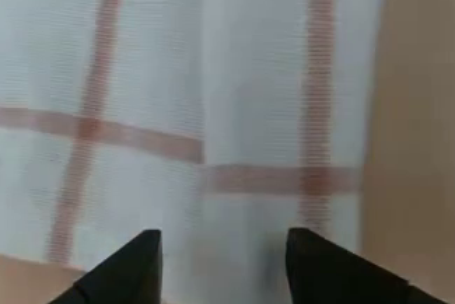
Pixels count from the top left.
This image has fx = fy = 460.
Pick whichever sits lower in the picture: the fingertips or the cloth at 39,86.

the fingertips

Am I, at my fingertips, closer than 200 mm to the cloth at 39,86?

yes

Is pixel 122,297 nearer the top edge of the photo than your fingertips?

no

